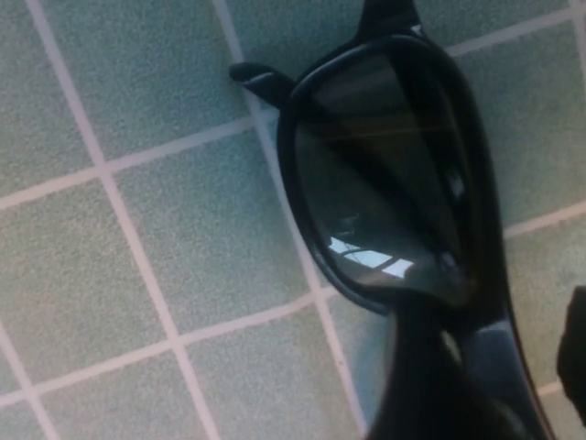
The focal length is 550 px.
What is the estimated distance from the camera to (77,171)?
0.130 metres

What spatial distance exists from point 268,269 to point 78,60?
66mm

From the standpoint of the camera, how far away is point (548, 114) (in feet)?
0.444

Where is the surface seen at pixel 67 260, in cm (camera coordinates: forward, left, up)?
(13.5, 5.3, -0.8)

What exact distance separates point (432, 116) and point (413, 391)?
0.237 feet

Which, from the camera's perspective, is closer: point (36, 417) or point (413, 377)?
point (413, 377)

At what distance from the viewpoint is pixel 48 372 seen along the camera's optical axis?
141 mm

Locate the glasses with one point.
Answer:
[385,183]

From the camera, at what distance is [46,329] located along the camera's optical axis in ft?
0.455

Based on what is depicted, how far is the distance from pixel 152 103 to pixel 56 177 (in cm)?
2.9

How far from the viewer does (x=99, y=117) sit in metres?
0.128

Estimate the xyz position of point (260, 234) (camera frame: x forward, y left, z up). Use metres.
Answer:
(0.137, 0.006, -0.002)

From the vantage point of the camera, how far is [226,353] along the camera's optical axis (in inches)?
5.65

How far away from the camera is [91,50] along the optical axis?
0.408 feet

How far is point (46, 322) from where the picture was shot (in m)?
0.138

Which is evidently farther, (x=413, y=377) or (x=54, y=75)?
(x=54, y=75)

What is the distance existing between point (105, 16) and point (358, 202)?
0.071 meters

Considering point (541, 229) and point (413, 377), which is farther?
point (541, 229)
